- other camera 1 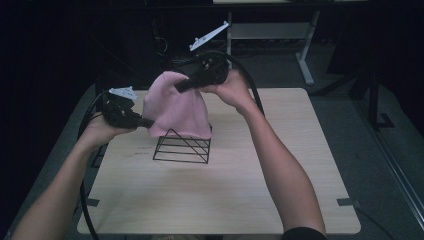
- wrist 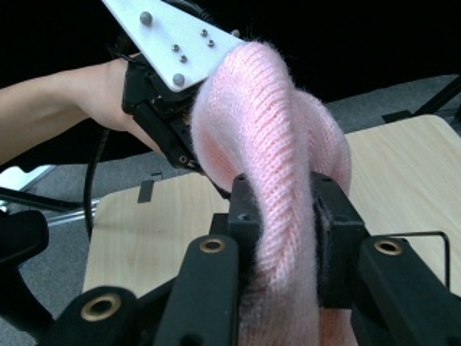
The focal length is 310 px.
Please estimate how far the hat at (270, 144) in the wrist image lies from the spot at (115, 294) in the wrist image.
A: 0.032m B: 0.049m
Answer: B: 0.049m
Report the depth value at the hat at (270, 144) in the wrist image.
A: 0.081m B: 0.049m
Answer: A: 0.081m
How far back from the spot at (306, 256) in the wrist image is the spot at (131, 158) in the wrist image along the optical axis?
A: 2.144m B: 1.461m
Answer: B: 1.461m
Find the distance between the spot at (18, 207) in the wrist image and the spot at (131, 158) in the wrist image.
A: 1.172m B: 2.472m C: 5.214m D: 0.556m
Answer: D: 0.556m
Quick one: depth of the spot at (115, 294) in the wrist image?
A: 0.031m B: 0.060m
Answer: B: 0.060m
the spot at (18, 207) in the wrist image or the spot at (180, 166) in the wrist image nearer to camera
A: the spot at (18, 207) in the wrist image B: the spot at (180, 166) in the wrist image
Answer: B: the spot at (180, 166) in the wrist image
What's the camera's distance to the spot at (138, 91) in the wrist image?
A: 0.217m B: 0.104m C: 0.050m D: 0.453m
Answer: A: 0.217m
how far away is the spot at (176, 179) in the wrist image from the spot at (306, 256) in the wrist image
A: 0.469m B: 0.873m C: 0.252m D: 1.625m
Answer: A: 0.469m
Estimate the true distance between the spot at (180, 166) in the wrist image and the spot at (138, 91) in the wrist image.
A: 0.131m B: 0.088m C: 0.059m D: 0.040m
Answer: C: 0.059m
